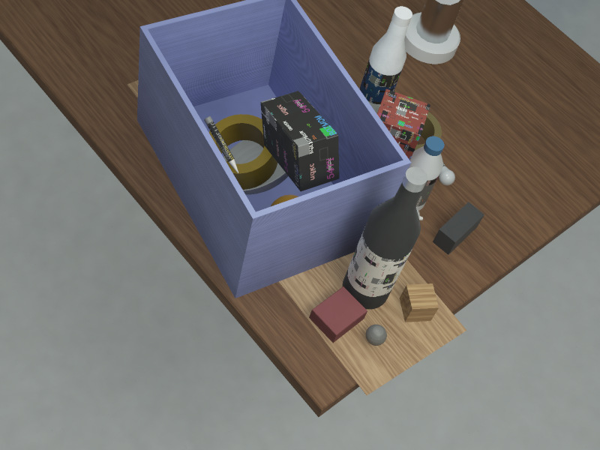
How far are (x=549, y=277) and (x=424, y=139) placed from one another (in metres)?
1.09

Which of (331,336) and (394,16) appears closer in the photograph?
(331,336)

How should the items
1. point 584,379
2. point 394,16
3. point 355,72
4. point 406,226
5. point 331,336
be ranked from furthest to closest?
point 584,379 > point 355,72 > point 394,16 > point 331,336 > point 406,226

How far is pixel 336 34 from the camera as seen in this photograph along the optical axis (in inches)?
69.67

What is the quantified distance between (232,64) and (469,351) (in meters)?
1.18

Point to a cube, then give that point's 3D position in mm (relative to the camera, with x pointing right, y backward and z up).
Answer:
(418, 302), at (183, -1410, -119)

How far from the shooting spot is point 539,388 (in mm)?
2383

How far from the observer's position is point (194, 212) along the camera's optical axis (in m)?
1.45

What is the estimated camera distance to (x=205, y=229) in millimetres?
1433

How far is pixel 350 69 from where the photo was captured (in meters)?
1.72

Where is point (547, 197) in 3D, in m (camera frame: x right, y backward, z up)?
(0.441, -1.630, 0.049)

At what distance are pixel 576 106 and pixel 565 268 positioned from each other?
942 millimetres

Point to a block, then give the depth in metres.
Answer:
(458, 228), 1.509 metres

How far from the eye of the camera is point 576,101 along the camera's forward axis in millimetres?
1778

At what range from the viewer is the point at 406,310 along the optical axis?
1426 millimetres

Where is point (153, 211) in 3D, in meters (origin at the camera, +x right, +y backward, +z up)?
(-0.236, -1.476, 0.022)

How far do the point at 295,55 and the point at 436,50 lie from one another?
0.34 meters

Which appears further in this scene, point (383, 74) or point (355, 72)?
point (355, 72)

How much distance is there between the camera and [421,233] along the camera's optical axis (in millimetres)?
1539
